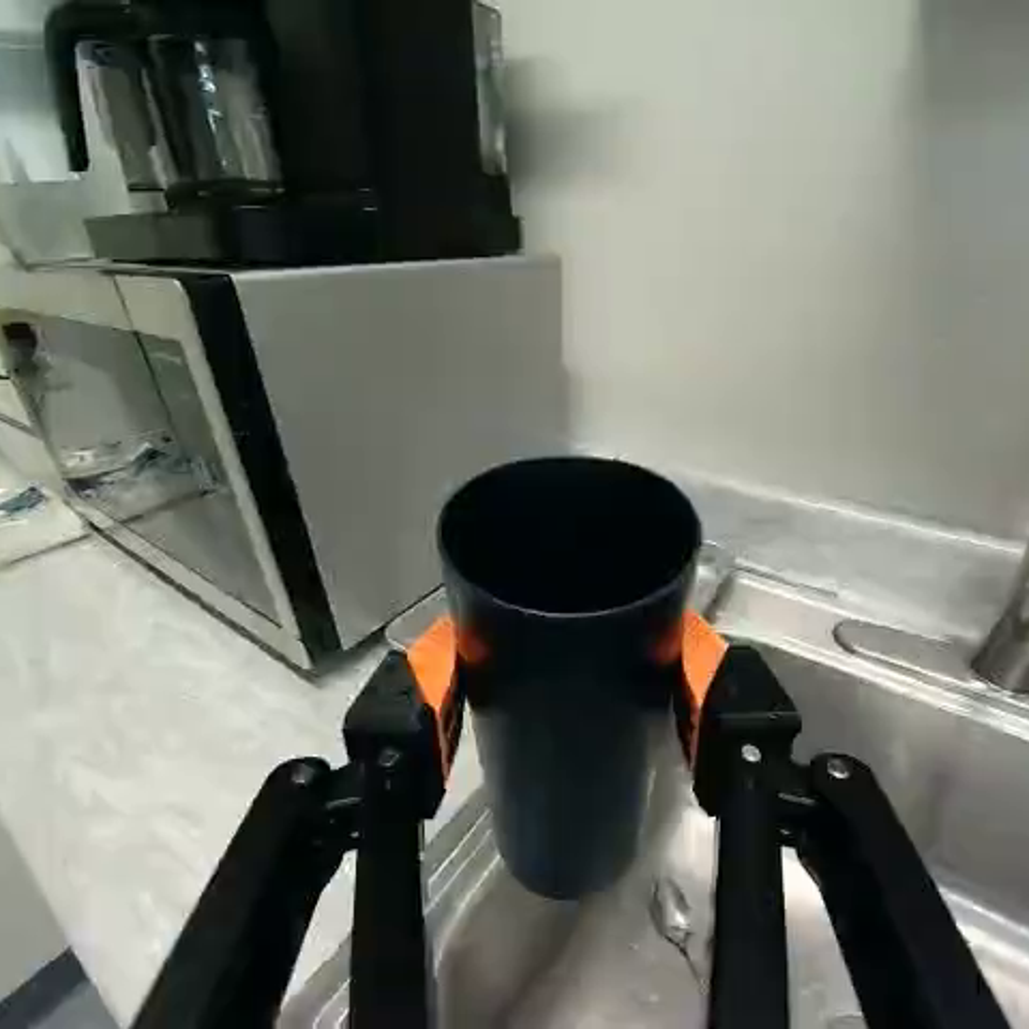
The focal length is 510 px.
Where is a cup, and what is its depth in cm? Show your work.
Position in the image: (567, 552)
Edge pixels: (569, 457), (569, 897)
Size in pixels = 897 - 457 = 440 px
Physical size ≈ 17.2 cm
Depth = focal length × physical size / size in pixels = 510 × 17.2 / 440 = 19.9 cm
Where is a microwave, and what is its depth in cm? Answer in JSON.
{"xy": [266, 434], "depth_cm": 33.3}
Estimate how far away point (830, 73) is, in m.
0.411
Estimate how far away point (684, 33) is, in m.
0.450
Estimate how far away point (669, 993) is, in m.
0.428
